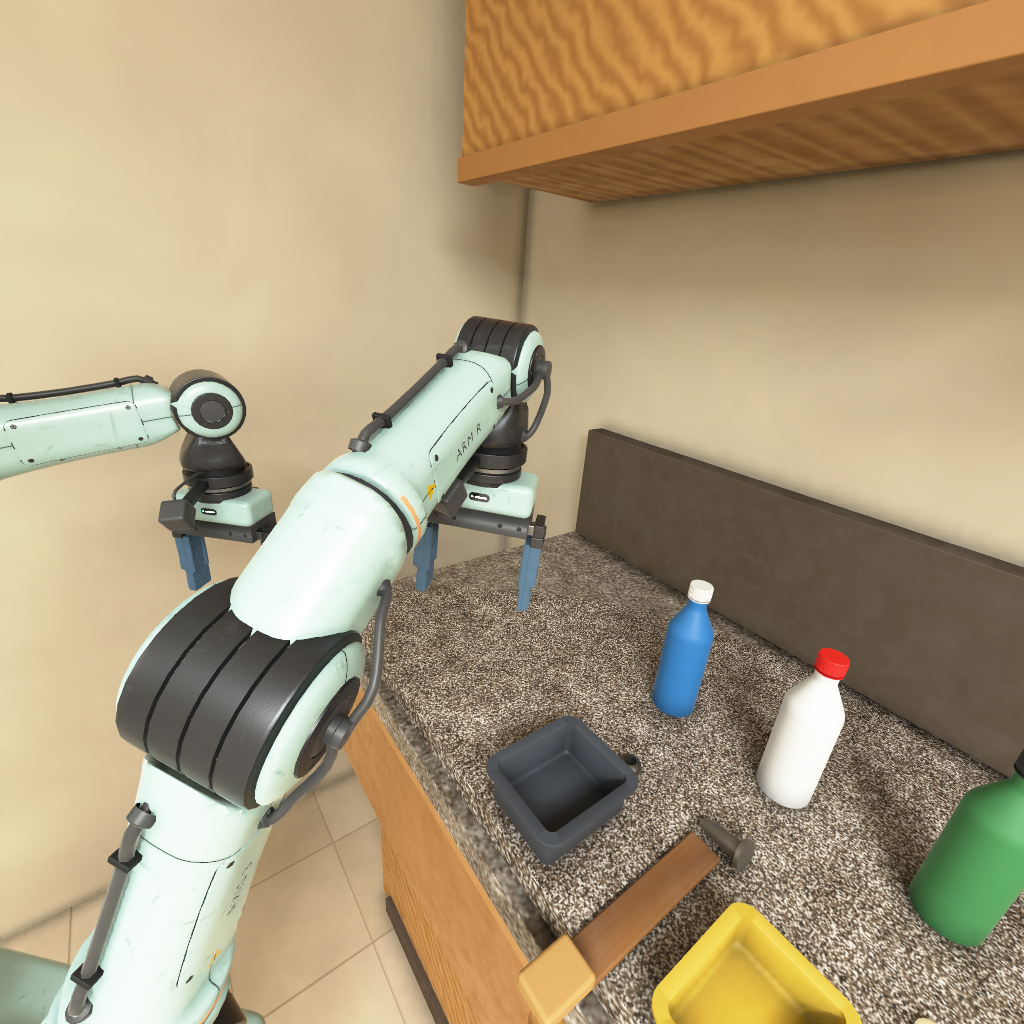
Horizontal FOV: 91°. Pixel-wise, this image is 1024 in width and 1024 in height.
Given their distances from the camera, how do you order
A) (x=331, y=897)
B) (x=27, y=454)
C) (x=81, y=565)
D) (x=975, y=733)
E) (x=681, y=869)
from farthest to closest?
1. (x=331, y=897)
2. (x=81, y=565)
3. (x=975, y=733)
4. (x=681, y=869)
5. (x=27, y=454)

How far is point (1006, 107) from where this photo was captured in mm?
509

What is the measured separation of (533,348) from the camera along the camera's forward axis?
0.401 meters

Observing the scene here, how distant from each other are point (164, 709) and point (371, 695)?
0.289 ft

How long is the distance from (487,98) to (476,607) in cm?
91.9

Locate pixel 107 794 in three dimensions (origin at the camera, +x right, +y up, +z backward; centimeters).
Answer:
(-99.4, -69.4, -123.9)

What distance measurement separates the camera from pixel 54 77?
2.584 feet

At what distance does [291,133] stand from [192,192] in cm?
22.6

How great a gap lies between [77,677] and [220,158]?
1115mm

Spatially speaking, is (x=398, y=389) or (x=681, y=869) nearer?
(x=681, y=869)

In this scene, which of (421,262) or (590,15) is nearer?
(590,15)

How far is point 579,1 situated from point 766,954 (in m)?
1.145

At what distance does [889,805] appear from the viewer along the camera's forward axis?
2.179ft

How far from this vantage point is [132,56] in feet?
2.717

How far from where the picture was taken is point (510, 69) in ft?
2.672

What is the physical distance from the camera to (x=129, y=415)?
48.5cm

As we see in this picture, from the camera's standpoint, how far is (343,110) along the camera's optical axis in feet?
3.358

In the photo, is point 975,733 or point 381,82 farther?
point 381,82

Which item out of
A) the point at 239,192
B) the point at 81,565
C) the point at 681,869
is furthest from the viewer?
the point at 81,565

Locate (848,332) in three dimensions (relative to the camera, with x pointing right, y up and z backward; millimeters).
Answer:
(536, 286, -803)

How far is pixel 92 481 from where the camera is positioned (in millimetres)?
999

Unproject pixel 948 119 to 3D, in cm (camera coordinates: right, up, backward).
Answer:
(47.5, 42.8, -54.9)

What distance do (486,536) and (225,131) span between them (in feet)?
3.834
